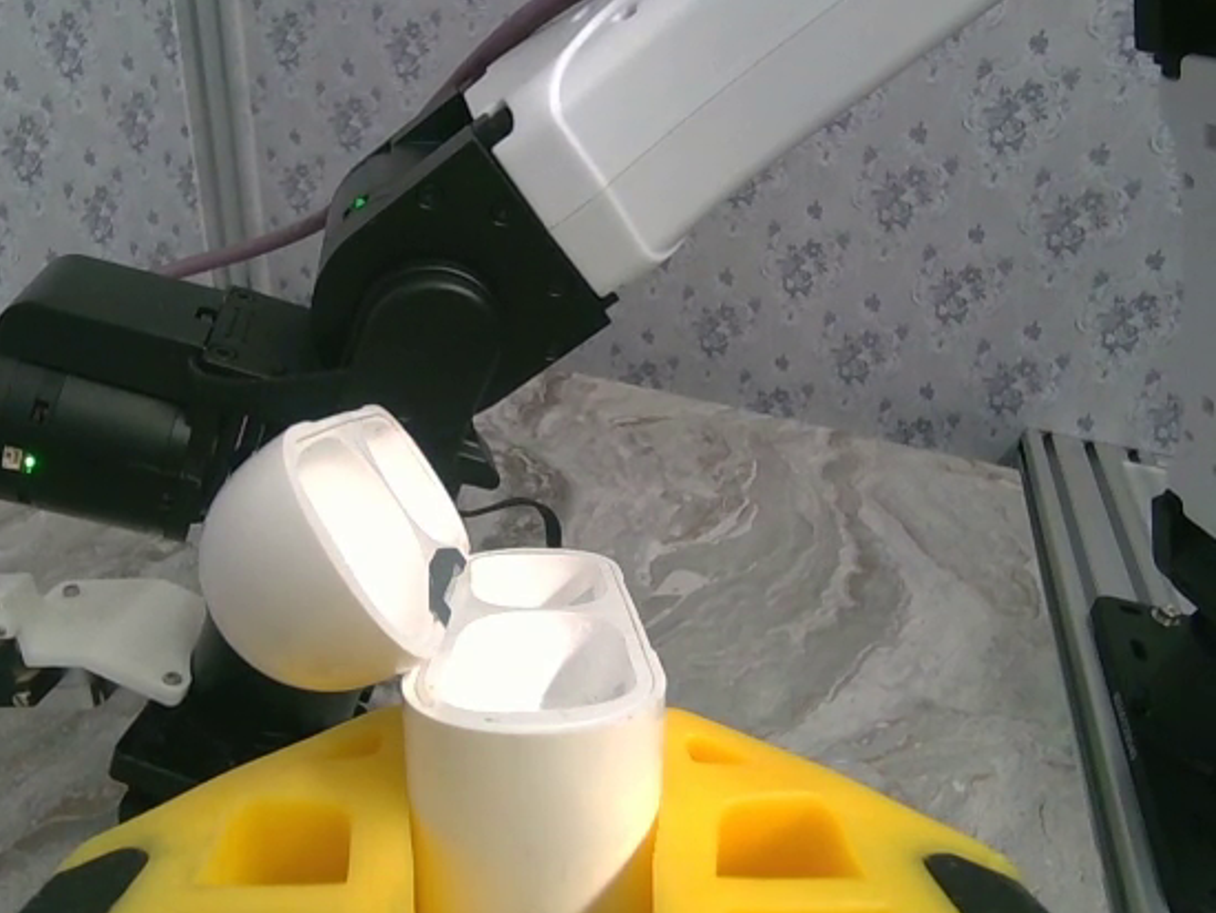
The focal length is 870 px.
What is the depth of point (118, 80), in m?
0.700
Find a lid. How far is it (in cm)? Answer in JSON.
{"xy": [328, 527], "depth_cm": 6.2}
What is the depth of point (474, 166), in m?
0.197
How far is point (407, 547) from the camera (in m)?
0.074
